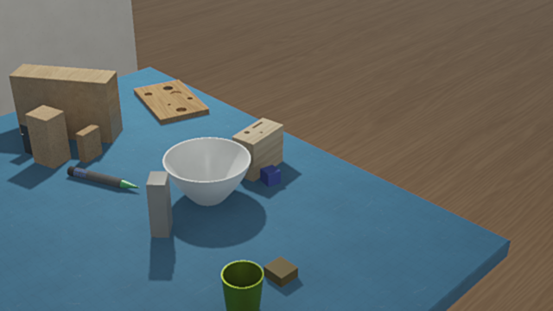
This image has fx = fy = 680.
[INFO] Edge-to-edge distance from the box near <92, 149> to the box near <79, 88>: 3 cm
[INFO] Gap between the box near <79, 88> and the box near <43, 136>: 4 cm
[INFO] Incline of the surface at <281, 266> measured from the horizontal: 0°
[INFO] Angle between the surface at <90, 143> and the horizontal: 90°
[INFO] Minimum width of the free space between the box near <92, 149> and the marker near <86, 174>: 3 cm
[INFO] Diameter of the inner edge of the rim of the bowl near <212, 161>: 12 cm
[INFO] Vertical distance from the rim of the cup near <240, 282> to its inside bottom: 5 cm
